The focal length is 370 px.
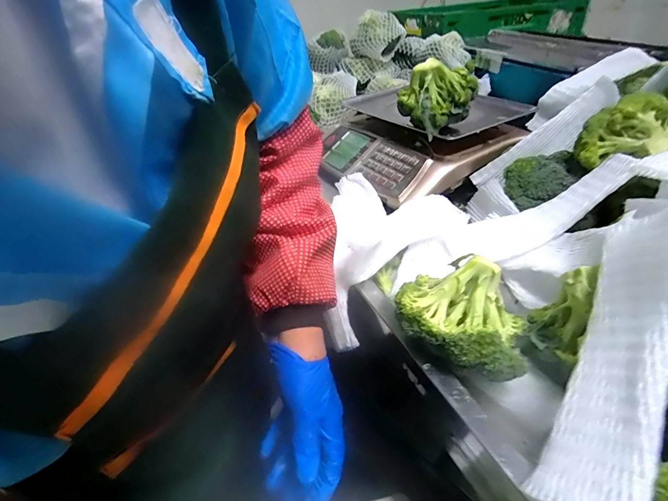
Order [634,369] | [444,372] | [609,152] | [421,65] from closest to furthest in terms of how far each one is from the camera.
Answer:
1. [634,369]
2. [444,372]
3. [609,152]
4. [421,65]

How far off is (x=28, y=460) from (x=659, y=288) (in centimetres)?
39.4

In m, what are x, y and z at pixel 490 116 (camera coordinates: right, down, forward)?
(0.303, -0.260, 0.723)

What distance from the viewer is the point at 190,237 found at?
22.3cm

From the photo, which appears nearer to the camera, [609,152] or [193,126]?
[193,126]

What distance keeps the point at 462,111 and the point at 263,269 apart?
45.0 cm

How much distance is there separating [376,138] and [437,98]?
0.477ft

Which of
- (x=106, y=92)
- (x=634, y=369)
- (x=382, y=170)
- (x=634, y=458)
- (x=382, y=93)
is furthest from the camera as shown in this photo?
(x=382, y=93)

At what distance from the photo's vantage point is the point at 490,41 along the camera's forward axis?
1076 mm

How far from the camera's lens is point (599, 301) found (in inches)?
11.94

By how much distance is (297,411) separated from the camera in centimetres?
32.2

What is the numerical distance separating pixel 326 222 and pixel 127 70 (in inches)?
8.86

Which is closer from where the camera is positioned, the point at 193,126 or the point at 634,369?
the point at 193,126

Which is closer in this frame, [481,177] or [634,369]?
[634,369]

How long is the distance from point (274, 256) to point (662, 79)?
0.575m

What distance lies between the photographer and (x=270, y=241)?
0.347 meters

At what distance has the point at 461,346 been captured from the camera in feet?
1.041

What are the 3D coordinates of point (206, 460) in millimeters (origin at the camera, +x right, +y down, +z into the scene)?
(-170, 279, 495)

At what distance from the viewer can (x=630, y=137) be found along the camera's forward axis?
1.446ft

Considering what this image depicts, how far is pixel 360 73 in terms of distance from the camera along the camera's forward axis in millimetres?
1041

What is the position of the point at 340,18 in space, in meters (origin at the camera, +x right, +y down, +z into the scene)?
(0.018, -0.652, 1.048)

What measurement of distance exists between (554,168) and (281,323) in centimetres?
42.6

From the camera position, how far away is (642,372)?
0.238 metres
